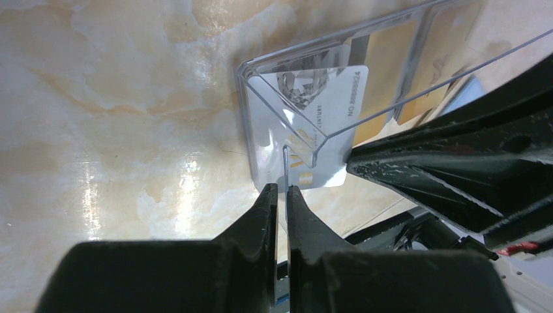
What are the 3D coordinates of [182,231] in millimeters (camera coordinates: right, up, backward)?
(-64, -49, -182)

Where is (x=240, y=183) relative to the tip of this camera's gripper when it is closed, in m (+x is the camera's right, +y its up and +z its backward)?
(-0.027, 0.002, -0.034)

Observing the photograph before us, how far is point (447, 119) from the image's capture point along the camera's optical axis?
0.138 m

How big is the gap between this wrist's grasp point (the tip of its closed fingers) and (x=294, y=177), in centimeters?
3.1

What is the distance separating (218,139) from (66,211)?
77mm

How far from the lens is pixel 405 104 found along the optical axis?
21.4cm

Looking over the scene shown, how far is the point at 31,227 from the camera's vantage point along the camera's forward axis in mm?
123

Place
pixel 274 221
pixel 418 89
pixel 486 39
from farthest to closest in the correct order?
pixel 486 39
pixel 418 89
pixel 274 221

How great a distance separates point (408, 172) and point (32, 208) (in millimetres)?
176

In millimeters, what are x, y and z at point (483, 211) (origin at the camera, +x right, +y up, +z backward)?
(109, -30, -150)

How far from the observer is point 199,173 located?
15.8 cm

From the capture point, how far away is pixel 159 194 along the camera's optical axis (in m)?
0.151

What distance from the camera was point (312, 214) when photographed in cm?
10.1

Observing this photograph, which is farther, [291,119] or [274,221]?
[291,119]

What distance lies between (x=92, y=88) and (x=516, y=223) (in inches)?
7.53

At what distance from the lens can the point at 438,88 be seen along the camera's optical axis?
233 millimetres

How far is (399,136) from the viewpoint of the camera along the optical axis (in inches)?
5.94

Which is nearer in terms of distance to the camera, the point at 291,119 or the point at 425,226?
the point at 291,119

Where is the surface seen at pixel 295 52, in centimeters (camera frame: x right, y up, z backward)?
(0.7, 5.1, -13.9)

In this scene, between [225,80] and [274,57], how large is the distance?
0.088ft

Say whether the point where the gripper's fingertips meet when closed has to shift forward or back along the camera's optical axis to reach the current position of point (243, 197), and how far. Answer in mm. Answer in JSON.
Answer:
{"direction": "forward", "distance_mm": 46}

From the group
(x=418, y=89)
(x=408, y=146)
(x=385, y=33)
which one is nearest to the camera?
(x=408, y=146)

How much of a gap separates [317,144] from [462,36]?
152 mm

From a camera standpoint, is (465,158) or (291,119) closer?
(465,158)

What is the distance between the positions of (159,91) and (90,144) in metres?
0.035

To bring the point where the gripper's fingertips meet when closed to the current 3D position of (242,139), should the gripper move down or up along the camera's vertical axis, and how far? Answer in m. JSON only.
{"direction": "up", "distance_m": 0.029}

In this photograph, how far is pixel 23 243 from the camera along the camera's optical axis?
12.6cm
